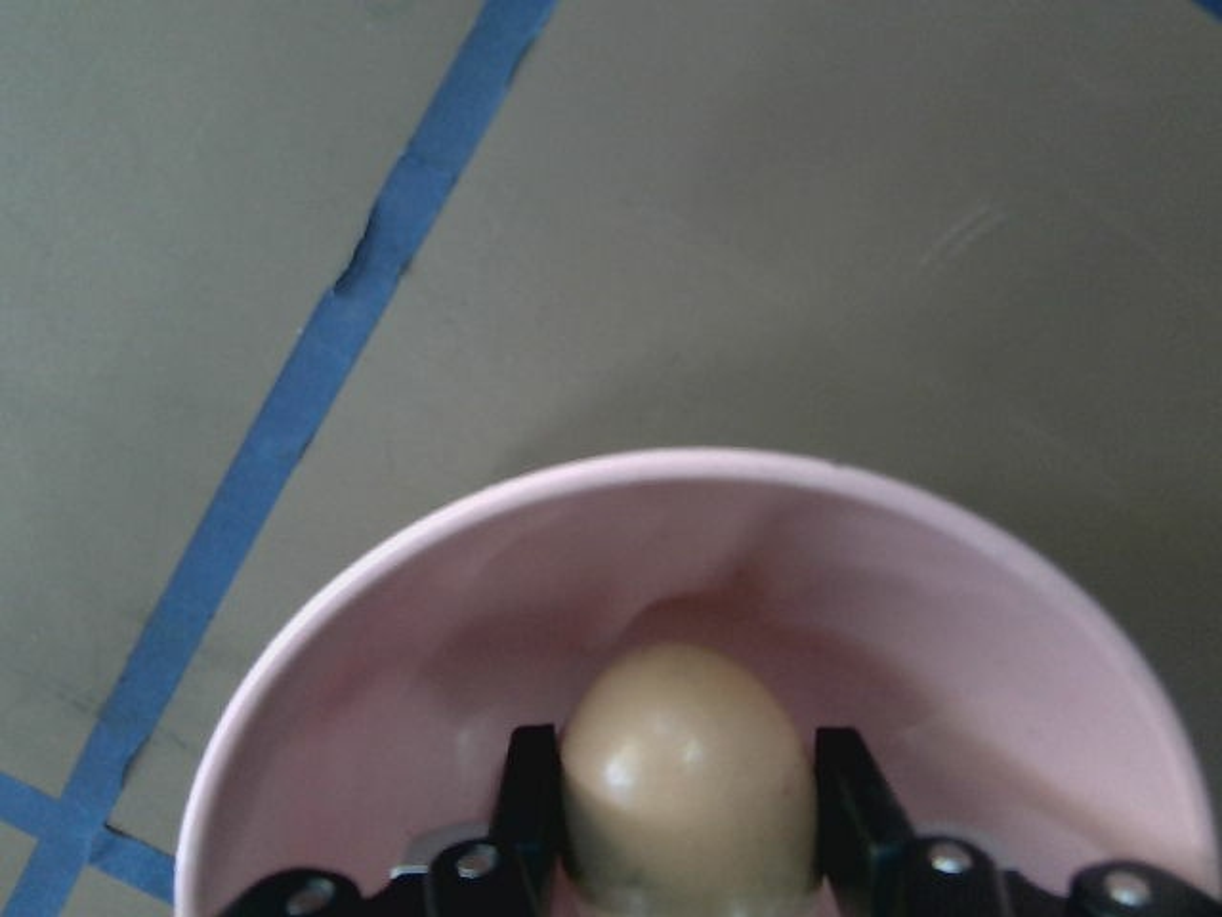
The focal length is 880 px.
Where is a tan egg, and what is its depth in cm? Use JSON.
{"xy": [688, 774], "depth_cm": 12.9}
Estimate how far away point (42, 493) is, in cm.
16.0
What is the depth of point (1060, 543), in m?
0.16
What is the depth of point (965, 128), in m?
0.14
